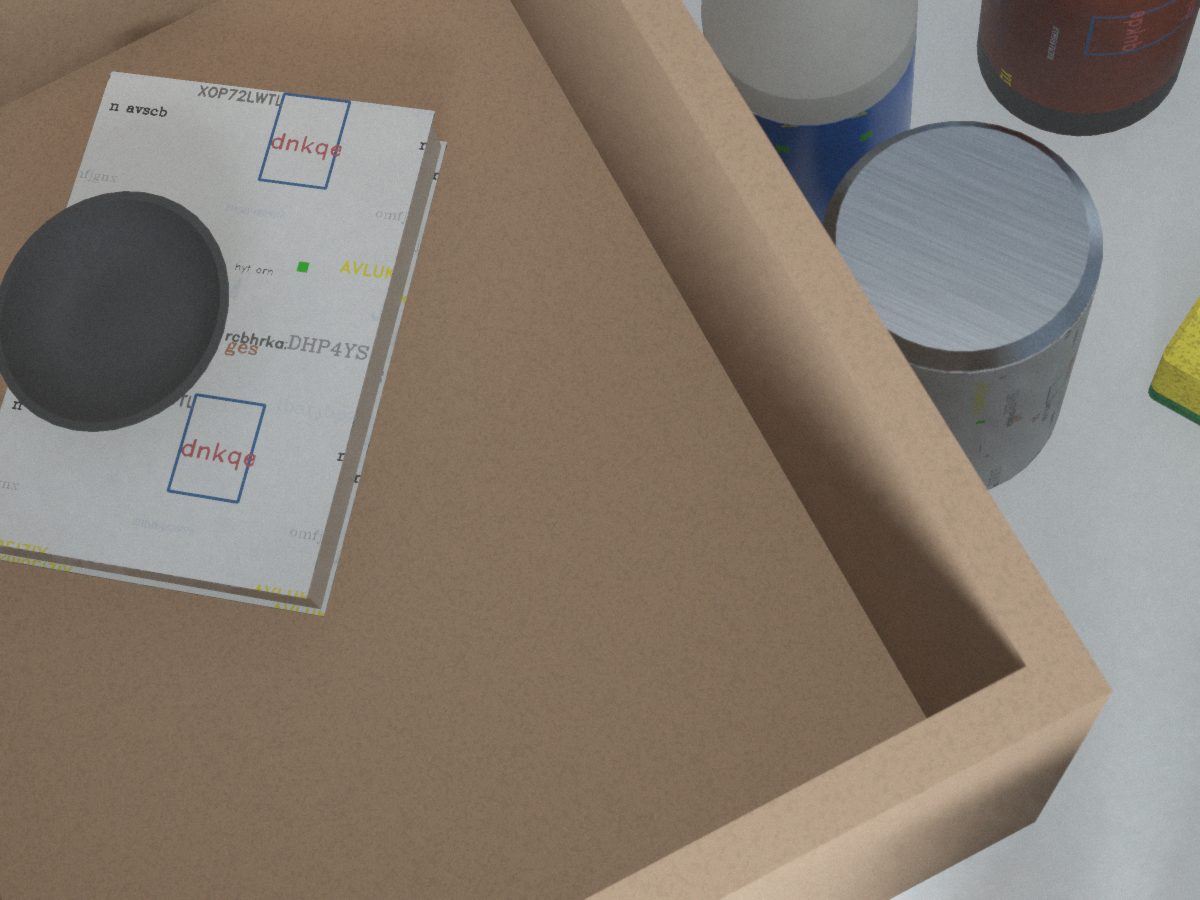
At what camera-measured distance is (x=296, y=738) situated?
0.585m

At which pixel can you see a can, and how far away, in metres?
(976,276), 0.495 metres

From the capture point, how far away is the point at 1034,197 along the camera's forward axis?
50.1 cm

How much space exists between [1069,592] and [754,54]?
0.189 meters

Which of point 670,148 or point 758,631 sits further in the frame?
point 758,631

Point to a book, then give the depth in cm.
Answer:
(278, 366), 60.5 cm

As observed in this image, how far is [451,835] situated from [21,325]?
214mm

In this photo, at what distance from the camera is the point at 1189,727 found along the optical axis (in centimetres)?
55.6

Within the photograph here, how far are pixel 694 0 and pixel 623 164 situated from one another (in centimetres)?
9.5

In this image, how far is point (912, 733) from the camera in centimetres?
39.6

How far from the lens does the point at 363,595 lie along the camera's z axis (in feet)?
1.963

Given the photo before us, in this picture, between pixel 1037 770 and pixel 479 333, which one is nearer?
pixel 1037 770

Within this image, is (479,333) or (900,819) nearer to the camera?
(900,819)

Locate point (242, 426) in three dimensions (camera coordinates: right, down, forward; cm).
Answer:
(-11.3, -0.7, 60.0)

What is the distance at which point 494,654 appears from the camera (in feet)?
1.924

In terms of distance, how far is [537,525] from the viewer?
0.599 meters

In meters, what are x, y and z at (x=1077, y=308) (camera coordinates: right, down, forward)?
(0.124, -0.037, 0.491)

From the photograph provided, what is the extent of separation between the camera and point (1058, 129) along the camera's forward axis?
62.5cm

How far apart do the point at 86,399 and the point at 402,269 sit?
0.362 ft
